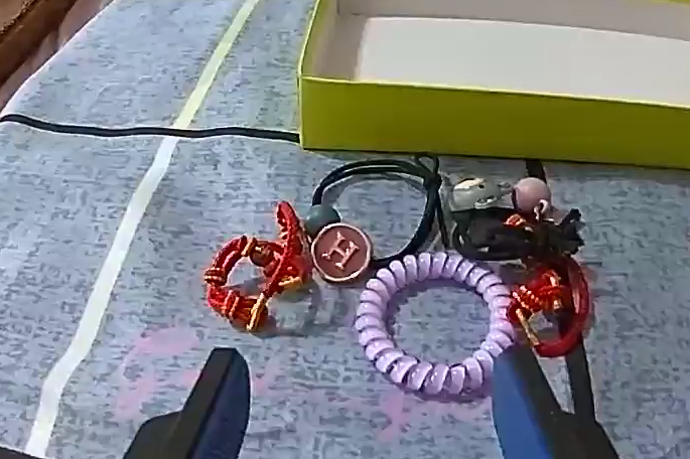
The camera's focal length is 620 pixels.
| the lime-green tray near (418, 56) / the round charm near (339, 253) distance (m) | 0.15 |
| the lime-green tray near (418, 56) depth value (m) | 0.32 |
| width of the round charm near (339, 253) in scene (m) | 0.02 |
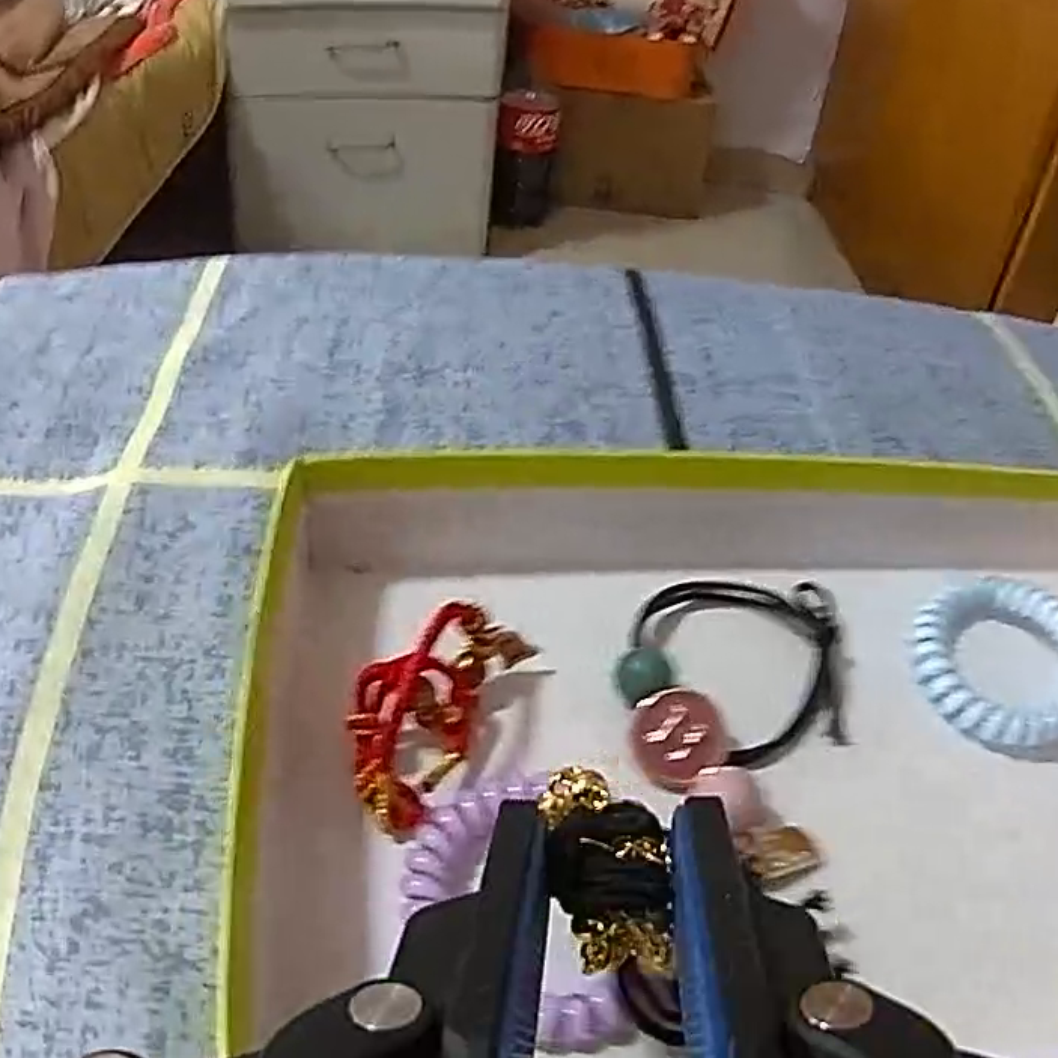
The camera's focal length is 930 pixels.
| the round pink charm near (681, 738) depth value (m) | 0.19 |
| width of the round pink charm near (681, 738) in scene (m) | 0.02 |
